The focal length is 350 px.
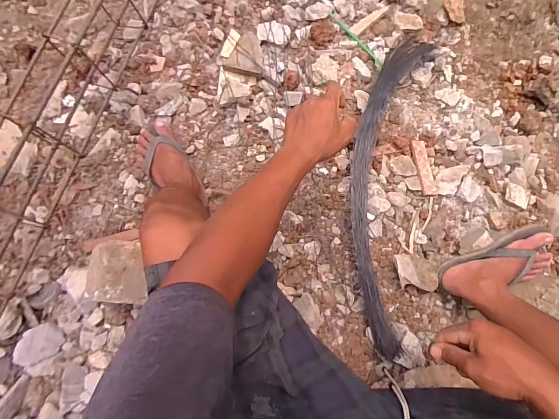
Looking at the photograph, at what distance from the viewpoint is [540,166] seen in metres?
0.841

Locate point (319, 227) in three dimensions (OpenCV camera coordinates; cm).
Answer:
(9.9, 4.3, 84.1)

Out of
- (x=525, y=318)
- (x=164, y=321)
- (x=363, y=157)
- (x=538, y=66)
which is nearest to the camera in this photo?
(x=164, y=321)

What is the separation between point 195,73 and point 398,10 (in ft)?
1.871

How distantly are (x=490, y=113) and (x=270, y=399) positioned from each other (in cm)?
85.3

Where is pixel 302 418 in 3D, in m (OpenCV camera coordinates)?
(0.032, 0.281, 0.476)

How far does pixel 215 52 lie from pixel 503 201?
833mm

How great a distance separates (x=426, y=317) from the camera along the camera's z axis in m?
0.747

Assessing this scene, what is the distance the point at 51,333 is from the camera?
82.7 centimetres

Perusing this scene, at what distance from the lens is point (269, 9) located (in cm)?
100.4

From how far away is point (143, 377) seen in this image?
0.875 feet

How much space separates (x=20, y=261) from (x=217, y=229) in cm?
76.3

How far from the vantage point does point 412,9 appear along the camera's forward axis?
943 mm

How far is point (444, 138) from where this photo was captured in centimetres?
85.5

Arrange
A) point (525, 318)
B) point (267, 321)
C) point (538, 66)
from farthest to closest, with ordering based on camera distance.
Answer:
point (538, 66), point (525, 318), point (267, 321)

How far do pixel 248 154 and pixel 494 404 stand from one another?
0.695 m

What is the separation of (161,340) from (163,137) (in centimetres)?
65.6

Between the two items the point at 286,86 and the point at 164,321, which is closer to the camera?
the point at 164,321

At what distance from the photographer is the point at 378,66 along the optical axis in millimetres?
895

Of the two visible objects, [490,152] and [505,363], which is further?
[490,152]

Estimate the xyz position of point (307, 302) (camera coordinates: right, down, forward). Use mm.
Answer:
(64, 207, 781)

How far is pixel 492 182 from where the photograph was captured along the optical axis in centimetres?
81.9

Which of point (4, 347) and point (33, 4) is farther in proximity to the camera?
point (33, 4)
